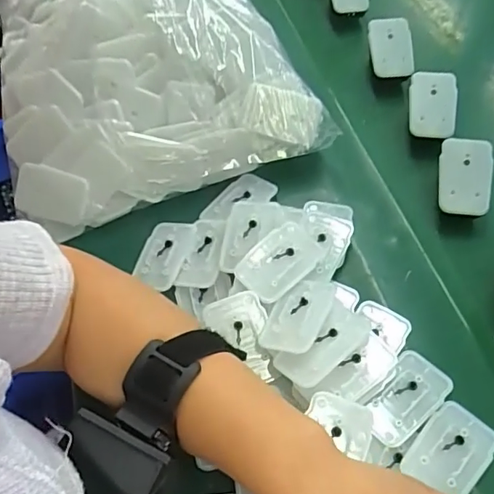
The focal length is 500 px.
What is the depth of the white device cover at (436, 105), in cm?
47.4
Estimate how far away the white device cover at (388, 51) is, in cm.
51.8
